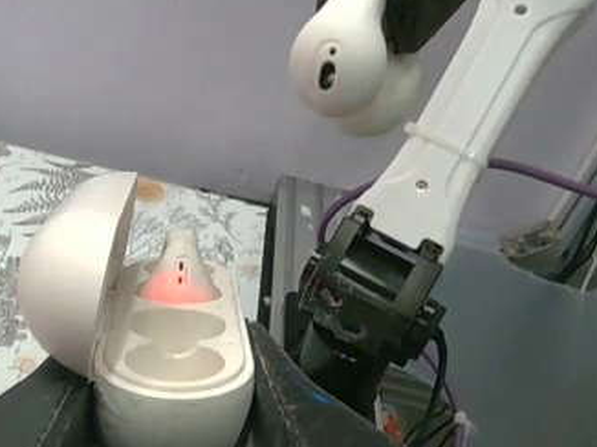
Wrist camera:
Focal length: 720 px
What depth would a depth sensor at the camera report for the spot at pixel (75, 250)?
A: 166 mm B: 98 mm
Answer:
B: 98 mm
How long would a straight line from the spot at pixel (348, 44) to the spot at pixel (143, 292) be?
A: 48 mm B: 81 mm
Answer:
A: 48 mm
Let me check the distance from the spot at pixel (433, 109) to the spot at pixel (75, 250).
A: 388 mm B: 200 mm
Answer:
A: 388 mm
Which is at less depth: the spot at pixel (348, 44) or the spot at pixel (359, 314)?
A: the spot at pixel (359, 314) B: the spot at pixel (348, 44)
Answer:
B: the spot at pixel (348, 44)
